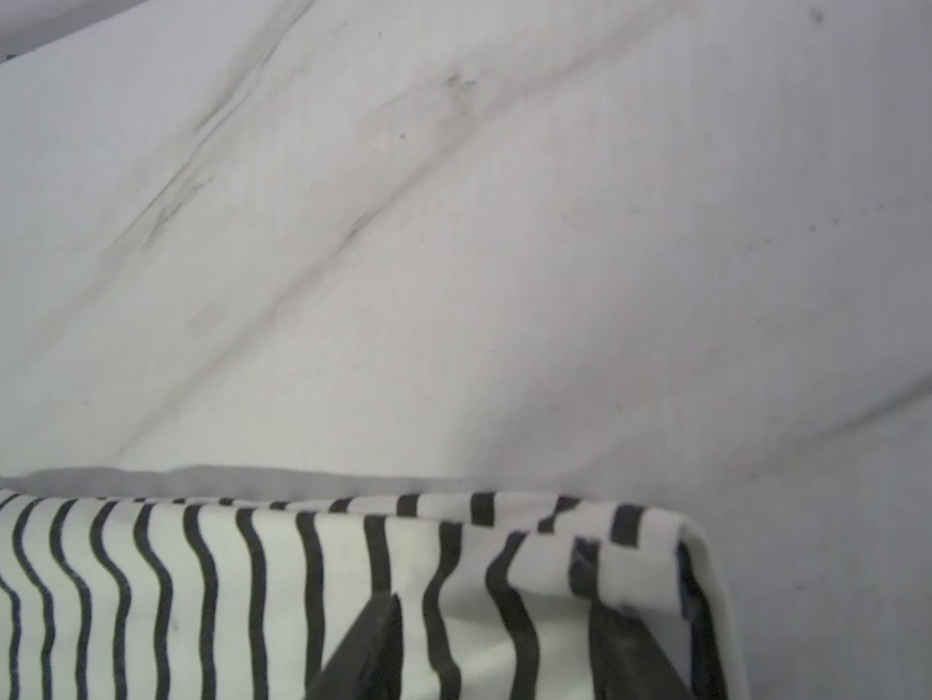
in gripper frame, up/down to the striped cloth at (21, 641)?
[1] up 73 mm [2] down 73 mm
[2] down 73 mm

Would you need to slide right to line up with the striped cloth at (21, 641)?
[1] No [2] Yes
[1] No

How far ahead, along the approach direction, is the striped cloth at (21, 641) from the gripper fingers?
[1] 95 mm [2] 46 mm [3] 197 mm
[2] 46 mm

